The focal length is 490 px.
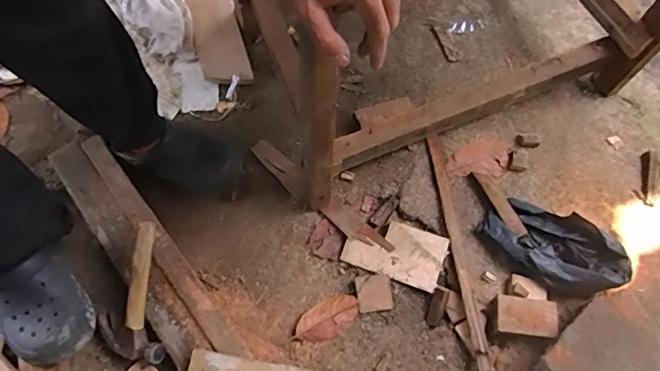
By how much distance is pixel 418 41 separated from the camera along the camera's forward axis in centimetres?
107.5

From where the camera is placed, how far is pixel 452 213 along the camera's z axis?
0.920 meters

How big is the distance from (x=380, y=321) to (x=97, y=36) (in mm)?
625

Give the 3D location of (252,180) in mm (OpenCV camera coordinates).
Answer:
(-152, -9, 948)

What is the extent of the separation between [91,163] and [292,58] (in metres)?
0.432

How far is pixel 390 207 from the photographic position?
921 mm

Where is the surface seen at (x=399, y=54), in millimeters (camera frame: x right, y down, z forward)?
(152, -285, 1061)

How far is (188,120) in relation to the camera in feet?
3.251

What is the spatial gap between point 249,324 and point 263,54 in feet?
1.858

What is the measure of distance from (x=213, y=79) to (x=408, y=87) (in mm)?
411

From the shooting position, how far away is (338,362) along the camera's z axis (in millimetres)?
802

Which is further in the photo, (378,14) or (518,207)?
(518,207)

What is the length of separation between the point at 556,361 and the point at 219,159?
663 millimetres

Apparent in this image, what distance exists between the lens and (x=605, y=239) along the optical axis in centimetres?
83.5

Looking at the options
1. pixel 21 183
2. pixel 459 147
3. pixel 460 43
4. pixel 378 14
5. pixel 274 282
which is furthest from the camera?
pixel 460 43

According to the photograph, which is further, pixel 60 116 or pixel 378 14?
pixel 60 116

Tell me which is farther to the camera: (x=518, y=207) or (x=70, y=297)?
(x=518, y=207)

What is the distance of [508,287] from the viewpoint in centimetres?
83.8

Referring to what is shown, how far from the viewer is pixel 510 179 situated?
3.114 feet

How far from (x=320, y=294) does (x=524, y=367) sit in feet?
1.180

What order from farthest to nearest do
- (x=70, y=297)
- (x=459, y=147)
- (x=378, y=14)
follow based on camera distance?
(x=459, y=147), (x=70, y=297), (x=378, y=14)

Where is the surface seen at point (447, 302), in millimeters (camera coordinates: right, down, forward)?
(206, 204, 849)

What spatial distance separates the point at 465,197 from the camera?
0.932 meters
